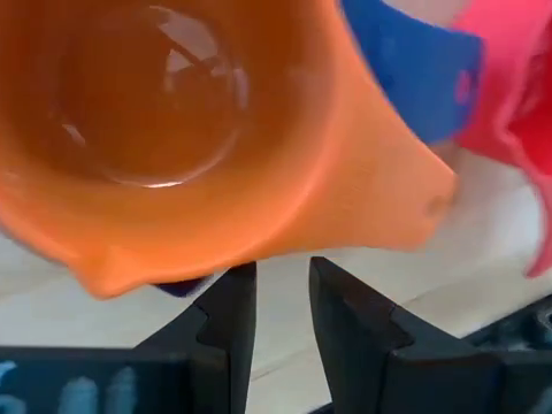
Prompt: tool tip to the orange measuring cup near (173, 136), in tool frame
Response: 36 millimeters to the left; 36 millimeters up; 26 millimeters forward.

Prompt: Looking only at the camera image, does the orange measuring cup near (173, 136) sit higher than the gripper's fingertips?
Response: Yes.

